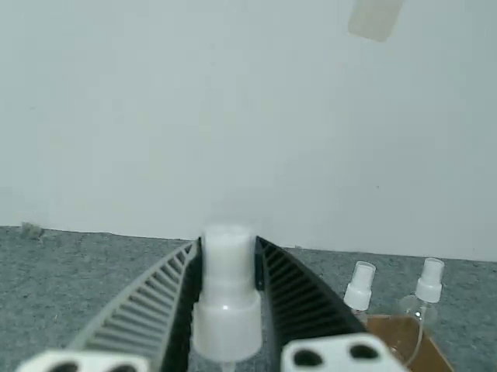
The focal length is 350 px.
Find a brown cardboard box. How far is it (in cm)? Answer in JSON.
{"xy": [384, 325], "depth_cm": 40.9}
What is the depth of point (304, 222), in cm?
55.0
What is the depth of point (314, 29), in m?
0.426
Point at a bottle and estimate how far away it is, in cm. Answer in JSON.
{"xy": [358, 294], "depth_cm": 32.2}
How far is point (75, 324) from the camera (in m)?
0.363
